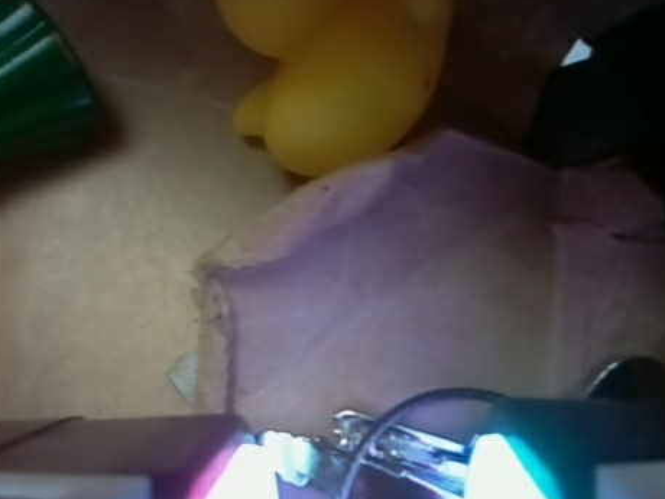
What's the depth of the spot at pixel (125, 130) in this frame?
1: 0.068m
2: 0.047m
3: 0.098m
4: 0.033m
1: 0.068m
how far between the spot at pixel (125, 130) and the pale purple cloth located at (457, 285)
1: 0.052m
2: 0.030m
1: 0.052m
Are the camera and the pale purple cloth located at (457, 285) more than 0.044m apart?
1: Yes
2: No
1: Yes
How far off is the spot at pixel (288, 237) from whoever took this picture?
1: 0.134m
2: 0.064m
2: 0.064m
Estimate the distance between the camera and the spot at pixel (70, 229).
1: 0.029m
2: 0.064m
2: 0.064m
What's the distance from my viewpoint to the spot at pixel (448, 301)?
1: 0.067m
2: 0.043m
3: 0.105m
4: 0.164m
1: 0.067m
